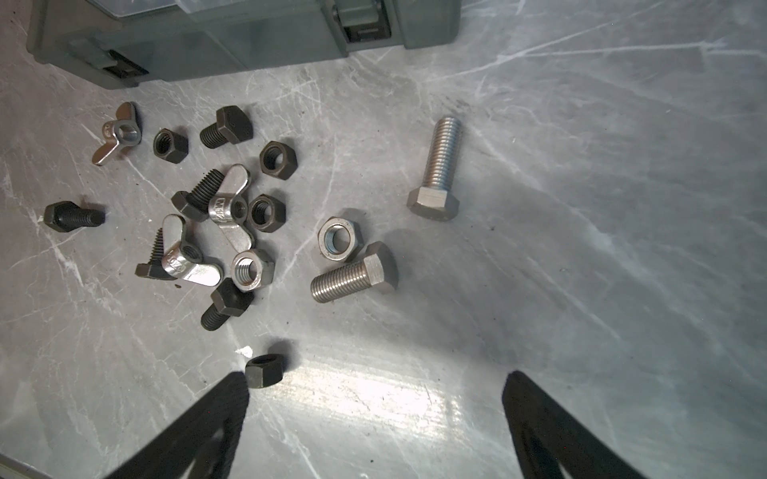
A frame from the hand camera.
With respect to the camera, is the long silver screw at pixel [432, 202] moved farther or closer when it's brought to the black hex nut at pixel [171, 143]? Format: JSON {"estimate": "farther"}
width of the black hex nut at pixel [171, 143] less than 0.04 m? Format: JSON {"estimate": true}
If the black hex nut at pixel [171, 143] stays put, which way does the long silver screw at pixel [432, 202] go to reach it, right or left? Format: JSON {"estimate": "left"}
